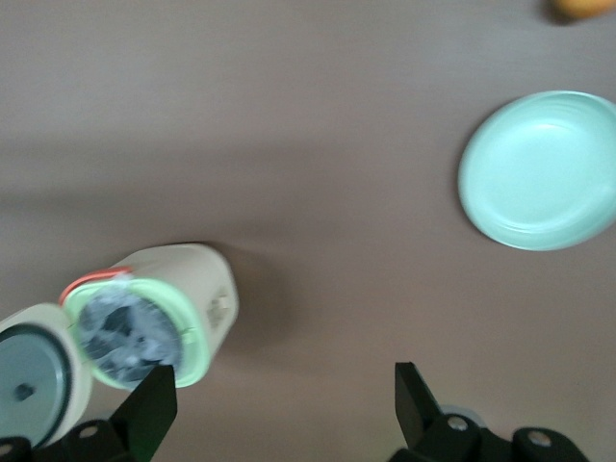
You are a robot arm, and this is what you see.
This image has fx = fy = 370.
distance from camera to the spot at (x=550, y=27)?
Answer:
Estimated at 17 in.
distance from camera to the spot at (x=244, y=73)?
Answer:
Estimated at 19 in.
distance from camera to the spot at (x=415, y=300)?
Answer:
Estimated at 22 in.
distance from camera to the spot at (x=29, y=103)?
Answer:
Estimated at 22 in.
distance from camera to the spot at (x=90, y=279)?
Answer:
Estimated at 18 in.
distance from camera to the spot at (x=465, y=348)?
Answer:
Estimated at 23 in.
